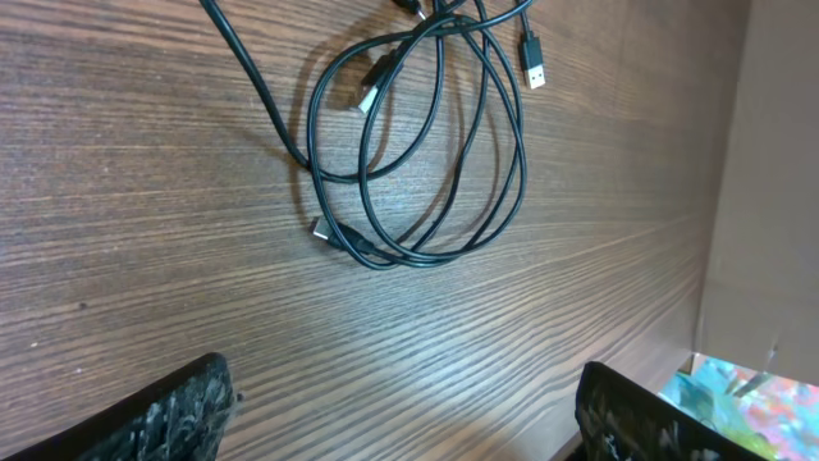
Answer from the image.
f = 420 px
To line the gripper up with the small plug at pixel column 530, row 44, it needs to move 76 mm to the right.
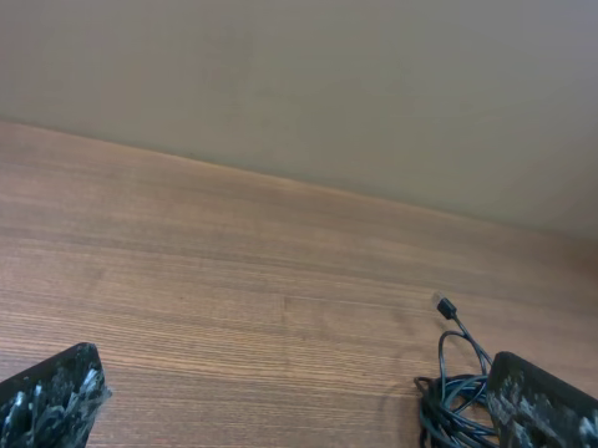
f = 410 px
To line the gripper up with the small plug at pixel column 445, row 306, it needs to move 152 mm to the right.
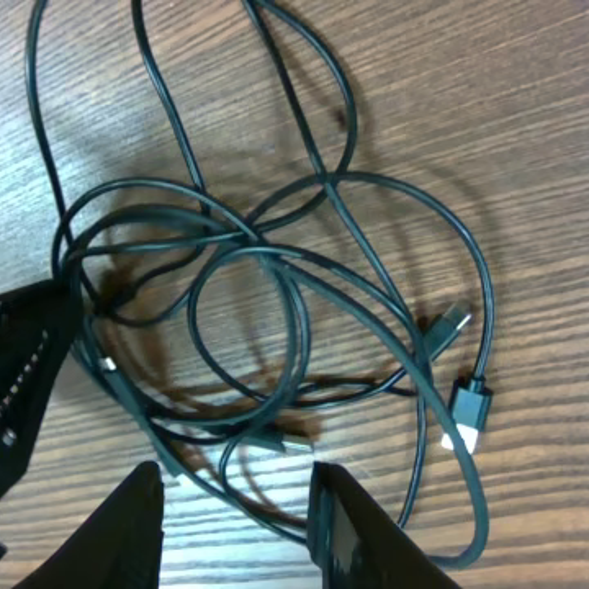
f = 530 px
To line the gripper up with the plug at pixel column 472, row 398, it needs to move 87 mm to the right.
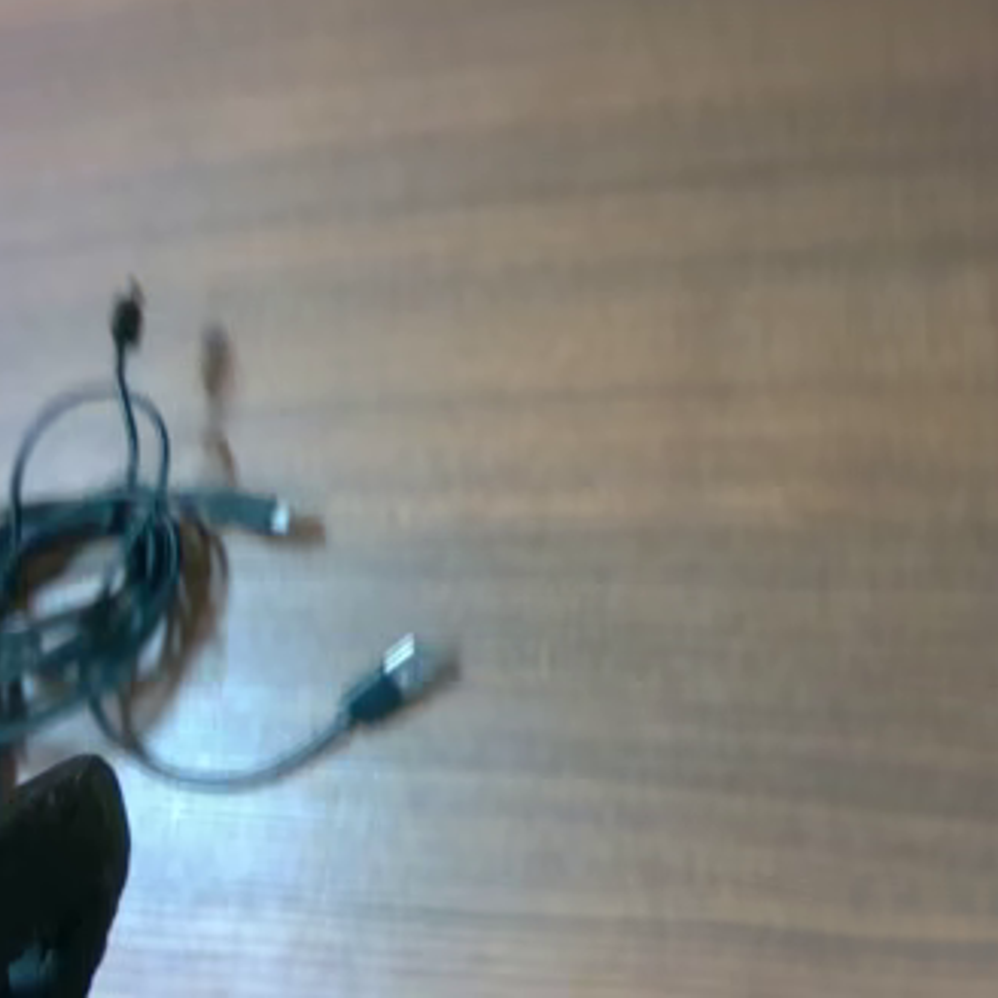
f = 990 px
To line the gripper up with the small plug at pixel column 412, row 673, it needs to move 65 mm to the left.
